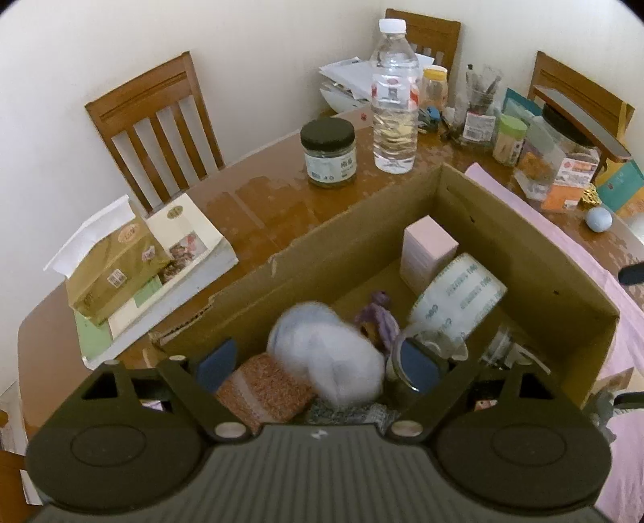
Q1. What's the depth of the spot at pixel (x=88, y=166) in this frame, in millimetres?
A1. Roughly 781 millimetres.

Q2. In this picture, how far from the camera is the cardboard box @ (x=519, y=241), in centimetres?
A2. Roughly 21.6 centimetres from the viewpoint.

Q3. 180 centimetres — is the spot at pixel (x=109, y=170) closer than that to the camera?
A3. Yes.

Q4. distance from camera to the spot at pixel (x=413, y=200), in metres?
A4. Looks like 0.264 metres.

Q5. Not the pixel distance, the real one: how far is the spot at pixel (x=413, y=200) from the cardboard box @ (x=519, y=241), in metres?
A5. Around 0.105 metres, point to point.

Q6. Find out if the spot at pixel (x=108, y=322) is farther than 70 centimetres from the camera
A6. No.

